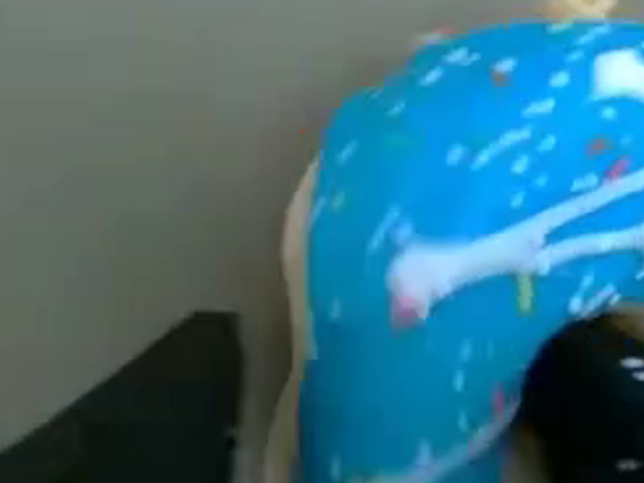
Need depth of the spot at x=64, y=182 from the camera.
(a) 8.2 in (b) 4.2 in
b
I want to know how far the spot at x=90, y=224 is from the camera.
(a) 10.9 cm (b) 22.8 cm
a
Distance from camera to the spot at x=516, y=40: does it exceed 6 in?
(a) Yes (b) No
b
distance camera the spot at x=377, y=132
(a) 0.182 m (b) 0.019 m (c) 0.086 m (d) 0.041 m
c
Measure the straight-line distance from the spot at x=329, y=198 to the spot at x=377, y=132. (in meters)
0.008 m
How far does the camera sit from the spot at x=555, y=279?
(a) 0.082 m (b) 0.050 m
a
